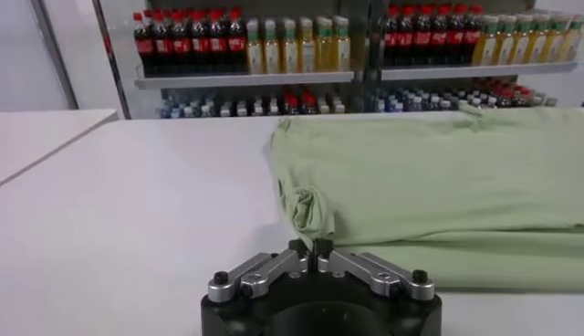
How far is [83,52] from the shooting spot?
1.76 meters

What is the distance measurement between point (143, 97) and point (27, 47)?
40.15 inches

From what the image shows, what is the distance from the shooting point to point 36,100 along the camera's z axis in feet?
5.99

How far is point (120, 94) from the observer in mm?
1151

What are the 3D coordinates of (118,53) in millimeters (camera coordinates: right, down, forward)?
(-648, -445, 1112)

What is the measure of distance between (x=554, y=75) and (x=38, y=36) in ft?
8.64

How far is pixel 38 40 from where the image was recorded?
167.9cm

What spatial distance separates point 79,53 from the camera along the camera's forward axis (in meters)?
1.76

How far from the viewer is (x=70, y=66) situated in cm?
178.9

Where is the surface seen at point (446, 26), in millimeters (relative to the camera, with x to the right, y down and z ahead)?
(540, -509, 1043)

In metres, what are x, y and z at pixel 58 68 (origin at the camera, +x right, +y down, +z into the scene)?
(-1.372, -0.610, 1.752)

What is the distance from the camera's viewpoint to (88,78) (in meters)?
1.83

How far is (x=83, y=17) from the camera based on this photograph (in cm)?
168.3

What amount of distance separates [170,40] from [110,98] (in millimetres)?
1128

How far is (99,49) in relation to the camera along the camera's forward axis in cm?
176.6

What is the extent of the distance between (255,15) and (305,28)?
233 mm
